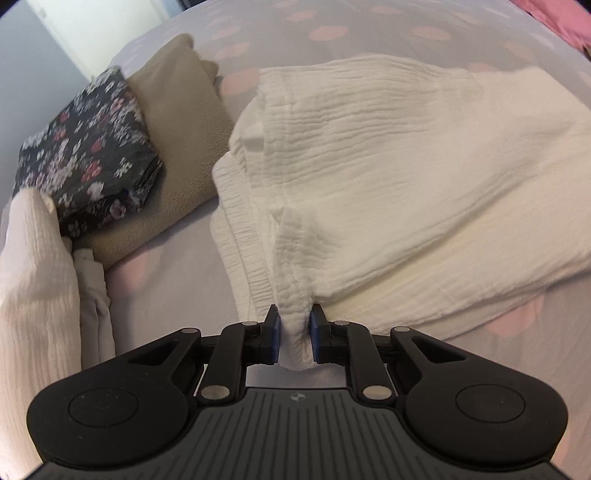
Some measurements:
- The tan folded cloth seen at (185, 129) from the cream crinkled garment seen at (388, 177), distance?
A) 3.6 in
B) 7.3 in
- B) 7.3 in
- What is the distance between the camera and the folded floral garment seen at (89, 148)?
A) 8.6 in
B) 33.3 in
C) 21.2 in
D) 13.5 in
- A) 8.6 in
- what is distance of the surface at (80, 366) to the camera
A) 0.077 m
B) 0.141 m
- B) 0.141 m
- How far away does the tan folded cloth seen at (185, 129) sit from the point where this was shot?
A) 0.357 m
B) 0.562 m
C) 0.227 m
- C) 0.227 m
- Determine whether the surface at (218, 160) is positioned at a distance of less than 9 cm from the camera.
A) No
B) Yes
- A) No
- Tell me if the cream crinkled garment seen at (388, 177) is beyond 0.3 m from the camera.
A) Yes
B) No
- B) No
